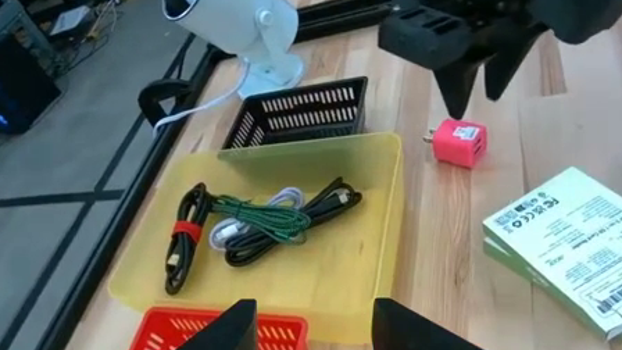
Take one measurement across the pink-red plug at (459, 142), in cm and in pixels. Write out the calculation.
Physical size: about 5.6 cm
Endpoints: (429, 135), (487, 149)
Size in the image = sqrt((487 - 429)^2 + (149 - 135)^2) = 60 px
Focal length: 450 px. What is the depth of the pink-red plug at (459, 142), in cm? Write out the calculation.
Depth = focal length * physical size / size in the image = 450 * 5.6 / 60 = 42.0 cm
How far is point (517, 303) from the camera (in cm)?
33.6
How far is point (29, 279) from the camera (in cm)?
197.3
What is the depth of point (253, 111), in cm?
55.7
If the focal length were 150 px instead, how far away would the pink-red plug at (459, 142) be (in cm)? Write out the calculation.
Depth = focal length * physical size / size in the image = 150 * 5.6 / 60 = 14.0 cm
